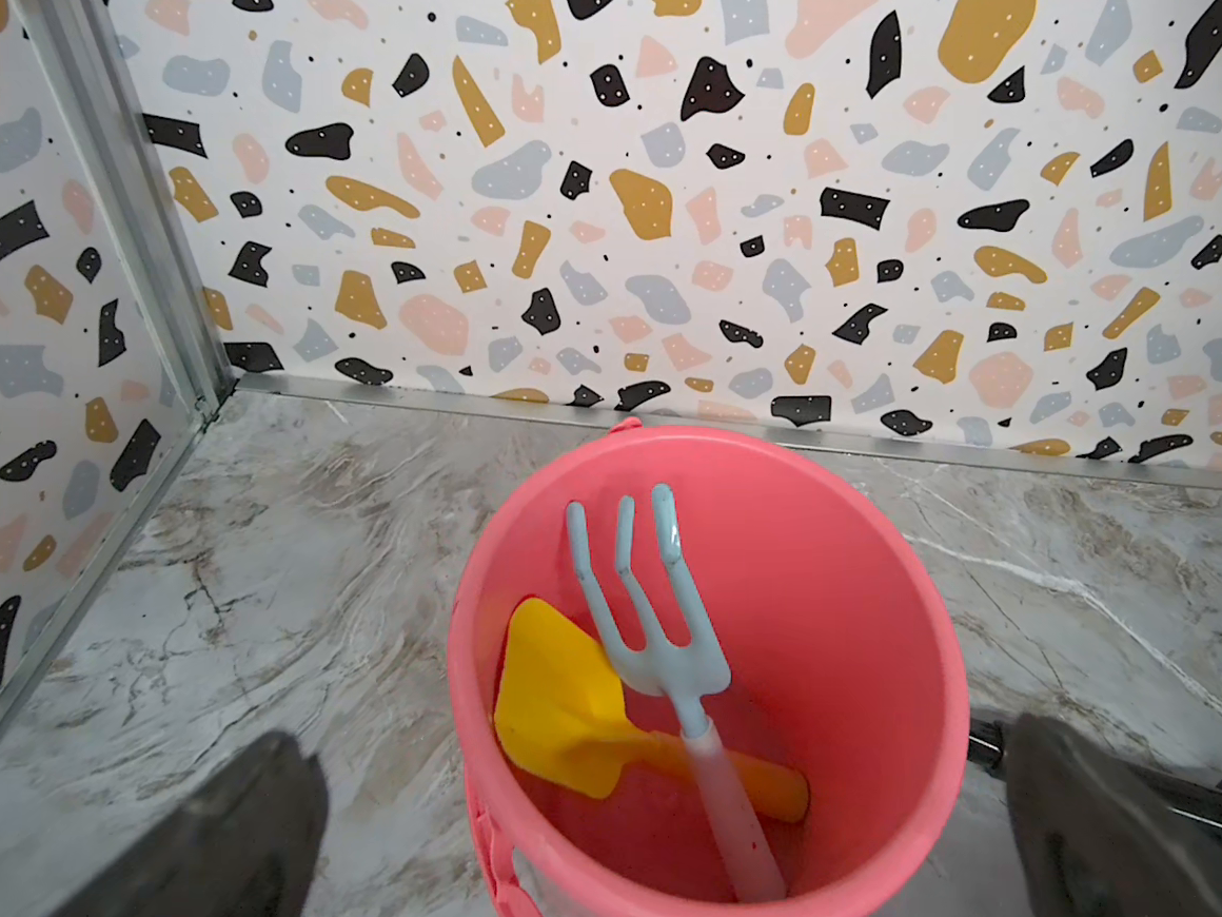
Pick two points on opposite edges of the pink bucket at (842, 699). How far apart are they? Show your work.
True size ≈ 19.8 cm
Opposite edges: (451, 691), (966, 691)
Size in the image = 966 − 451 = 515 px
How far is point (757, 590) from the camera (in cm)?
40.5
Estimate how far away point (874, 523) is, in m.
0.34
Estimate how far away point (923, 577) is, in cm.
32.0
